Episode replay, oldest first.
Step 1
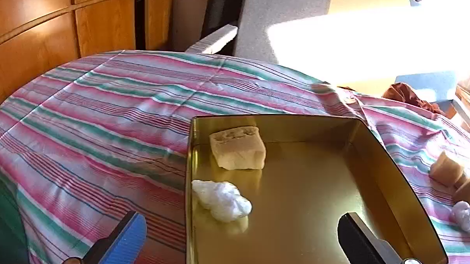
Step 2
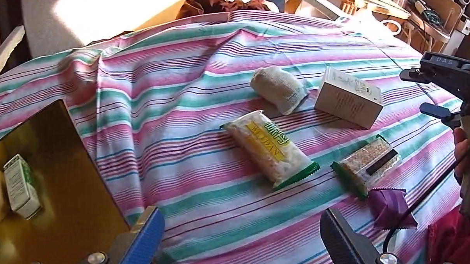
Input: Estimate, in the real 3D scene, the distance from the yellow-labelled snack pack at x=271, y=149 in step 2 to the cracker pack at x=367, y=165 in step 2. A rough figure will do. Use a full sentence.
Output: The distance of the yellow-labelled snack pack at x=271, y=149 in step 2 from the cracker pack at x=367, y=165 in step 2 is about 5 inches.
